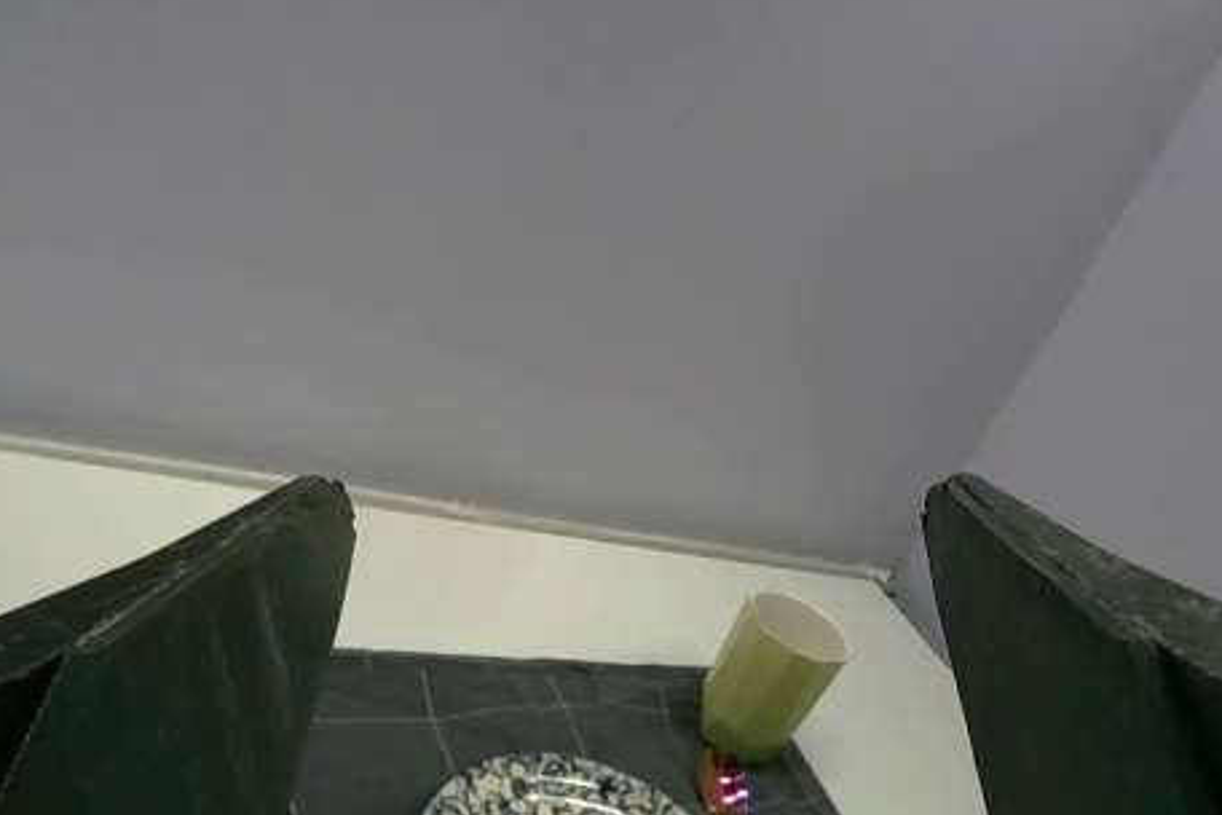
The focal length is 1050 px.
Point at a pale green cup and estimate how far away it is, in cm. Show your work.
Position in the image: (783, 652)
Endpoints: (714, 746), (813, 607)
Size in the image = √((813 - 714)² + (746 - 607)²) = 171 px
True size ≈ 12.5 cm
Distance from the camera = focal length · true size / size in the image = 1050 · 12.5 / 171 = 76.8 cm
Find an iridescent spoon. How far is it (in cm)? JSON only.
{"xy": [722, 781], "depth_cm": 71.8}
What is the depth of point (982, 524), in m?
0.13
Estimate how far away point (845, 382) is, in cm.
104.0
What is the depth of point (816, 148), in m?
0.89
